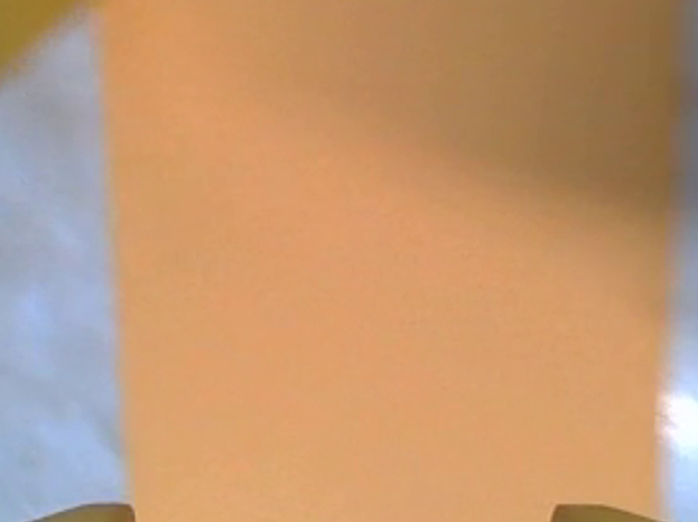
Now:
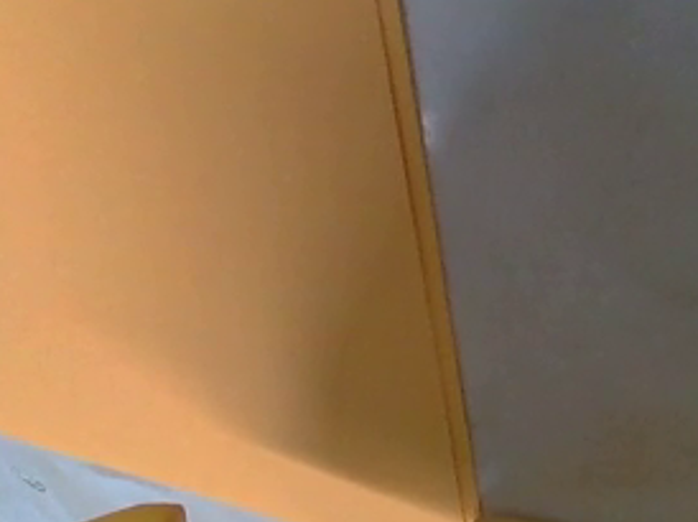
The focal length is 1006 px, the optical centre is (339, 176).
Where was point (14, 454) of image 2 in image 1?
out of view
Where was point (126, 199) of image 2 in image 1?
[416, 504]
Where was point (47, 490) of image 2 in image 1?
out of view
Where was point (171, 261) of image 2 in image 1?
out of view
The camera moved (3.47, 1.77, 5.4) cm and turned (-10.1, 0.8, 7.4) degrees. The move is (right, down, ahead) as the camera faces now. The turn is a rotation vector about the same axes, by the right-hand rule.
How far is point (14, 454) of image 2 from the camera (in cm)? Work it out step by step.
Same point in image 1: out of view, so can't triangulate
Depth by eye ≈ 13.9 cm
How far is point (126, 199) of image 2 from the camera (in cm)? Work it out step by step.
Same point in image 1: (416, 504)
Lens distortion: small
Corrected for the turn = (416, 504) rotated by (10.1, -0.8, -7.4) degrees = (428, 306)
Disparity in x = 428 - 126 = 302 px
Pixels from centre = 428 - 339 = 89 px
Depth = (focal length * move right - pixels from centre * move ahead) / disparity = (1006 * 3.47 - 89 * 5.4) / 302 = (3490.82 - 480.6) / 302 = 3010.22 / 302 = 10.0 cm
